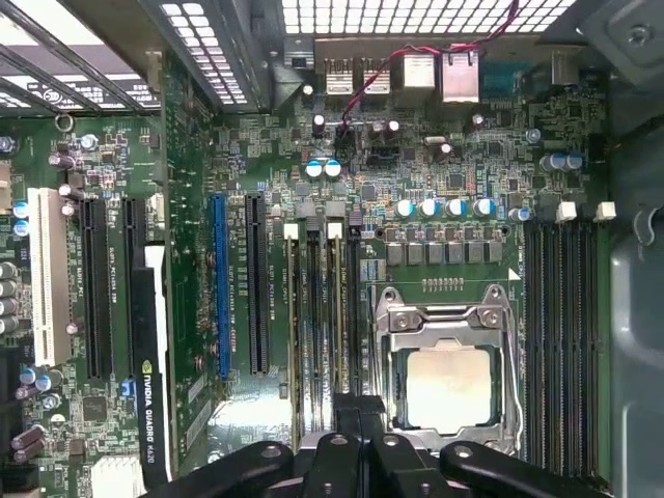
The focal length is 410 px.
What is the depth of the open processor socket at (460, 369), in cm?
21.9
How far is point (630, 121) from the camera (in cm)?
20.0
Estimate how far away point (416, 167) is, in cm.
21.3
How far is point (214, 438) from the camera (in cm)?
21.3
